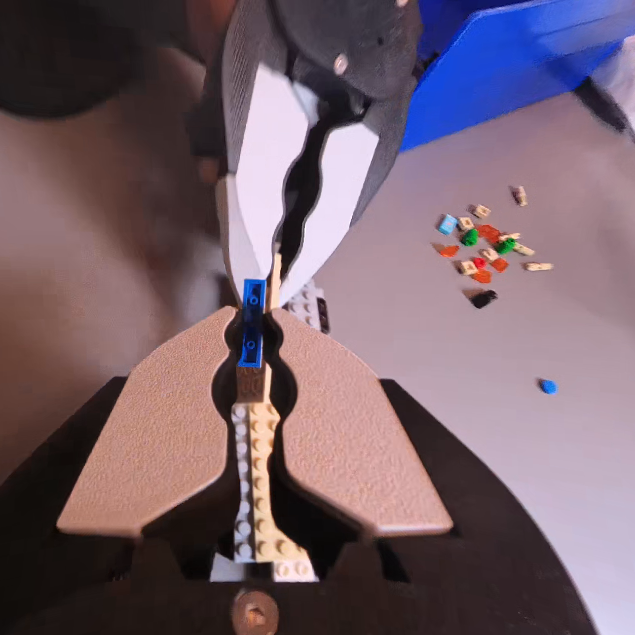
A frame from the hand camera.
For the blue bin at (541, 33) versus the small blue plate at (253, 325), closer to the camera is the small blue plate.
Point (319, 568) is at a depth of 157 mm.
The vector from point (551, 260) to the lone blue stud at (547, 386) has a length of 106 mm.
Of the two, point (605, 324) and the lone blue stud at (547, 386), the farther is point (605, 324).
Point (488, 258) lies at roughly 295 mm from the camera.
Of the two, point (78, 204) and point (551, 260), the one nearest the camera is point (78, 204).
